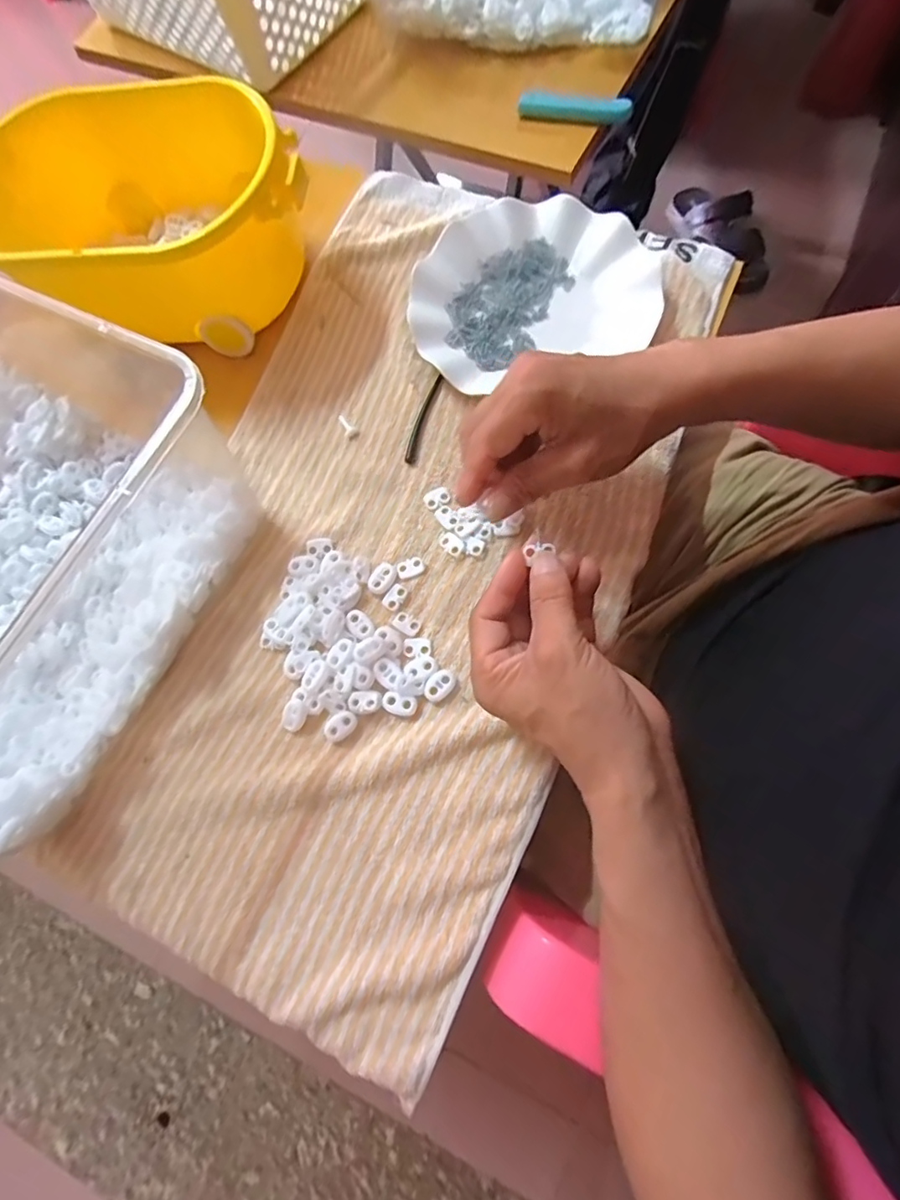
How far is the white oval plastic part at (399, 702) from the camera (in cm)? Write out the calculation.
Edges: (382, 699), (416, 710)
True span ≈ 2.3 cm
Span in pixels = √((416 − 382)² + (710 − 699)²) = 36 px
Focal length ≈ 550 px
Distance from the camera = focal length × true span / span in pixels = 550 × 2.3 / 36 = 35.1 cm
